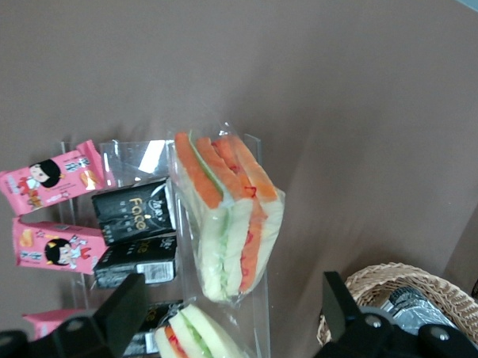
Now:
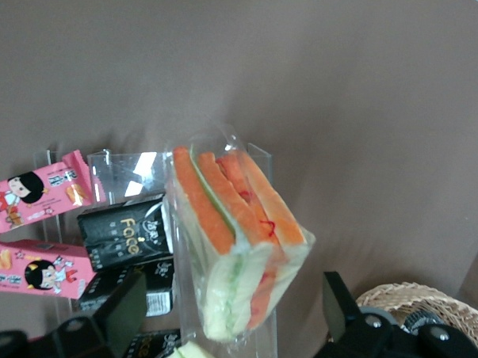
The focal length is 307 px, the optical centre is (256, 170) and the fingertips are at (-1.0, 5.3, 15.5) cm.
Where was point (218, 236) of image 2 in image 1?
[209, 196]
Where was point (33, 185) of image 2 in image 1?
[51, 171]
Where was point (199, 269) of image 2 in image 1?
[196, 229]
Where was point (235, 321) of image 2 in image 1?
[228, 278]
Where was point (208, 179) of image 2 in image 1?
[204, 156]
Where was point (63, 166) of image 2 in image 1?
[78, 154]
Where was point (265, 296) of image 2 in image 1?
[253, 257]
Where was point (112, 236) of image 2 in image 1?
[122, 213]
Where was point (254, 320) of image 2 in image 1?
[246, 281]
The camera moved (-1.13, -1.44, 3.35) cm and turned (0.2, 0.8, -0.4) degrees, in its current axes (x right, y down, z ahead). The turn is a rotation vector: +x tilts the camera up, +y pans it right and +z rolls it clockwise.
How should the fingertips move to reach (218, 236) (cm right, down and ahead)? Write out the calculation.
Match in image 1: (209, 196)
Lens distortion: small
Corrected for the turn = (209, 196) rotated by (-0.2, -0.8, 0.4) degrees = (204, 197)
Disparity in y = 197 − 236 = -39 px
Pixels from centre = 197 − 170 = 27 px
Depth = (focal length × move down − pixels from centre × move ahead) ÷ disparity = (307 × (-1.44) − 27 × 3.35) ÷ (-39) = (-442.08 − 90.45) ÷ (-39) = -532.53 ÷ (-39) = 13.7 cm
Right of the camera = (x − centre x) × depth ÷ focal length = (218 − 256) × 13.7 ÷ 307 = -1.7 cm
Down from the camera = (y − centre y) × depth ÷ focal length = (236 − 170) × 13.7 ÷ 307 = 2.9 cm
From the fingertips = (right, down, depth) − fingertips = (-1.7, 2.9, 13.7) − (-1.0, 5.3, 15.5) = (-0.7, -2.4, -1.8) cm
Between the fingers? no
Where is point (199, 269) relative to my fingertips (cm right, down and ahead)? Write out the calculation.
Match in image 1: (196, 229)
Lens distortion: small
Corrected for the turn = (196, 229) rotated by (-0.2, -0.8, 0.4) degrees = (191, 230)
Disparity in y = 230 − 269 = -39 px
Pixels from centre = 230 − 170 = 60 px
Depth = (focal length × move down − pixels from centre × move ahead) ÷ disparity = (307 × (-1.44) − 60 × 3.35) ÷ (-39) = (-442.08 − 201) ÷ (-39) = -643.08 ÷ (-39) = 16.5 cm
Right of the camera = (x − centre x) × depth ÷ focal length = (199 − 256) × 16.5 ÷ 307 = -3.1 cm
Down from the camera = (y − centre y) × depth ÷ focal length = (269 − 170) × 16.5 ÷ 307 = 5.3 cm
From the fingertips = (right, down, depth) − fingertips = (-3.1, 5.3, 16.5) − (-1.0, 5.3, 15.5) = (-2.1, 0.0, 1.0) cm
Between the fingers? maybe
